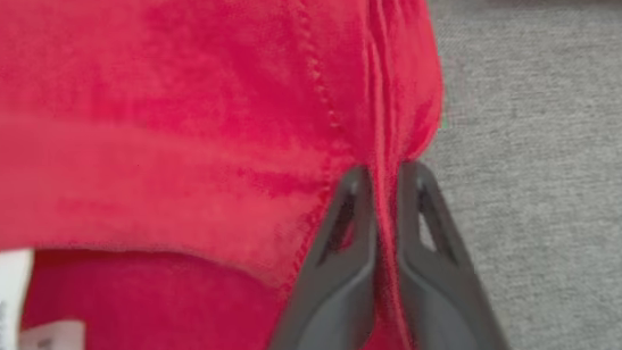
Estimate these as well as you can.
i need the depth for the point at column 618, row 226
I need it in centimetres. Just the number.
13.3
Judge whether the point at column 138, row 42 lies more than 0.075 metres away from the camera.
Yes
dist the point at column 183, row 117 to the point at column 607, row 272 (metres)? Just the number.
0.106
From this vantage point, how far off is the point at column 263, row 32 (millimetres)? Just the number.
116
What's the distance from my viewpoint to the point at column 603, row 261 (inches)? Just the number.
5.1
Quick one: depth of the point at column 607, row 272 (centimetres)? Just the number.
13.0
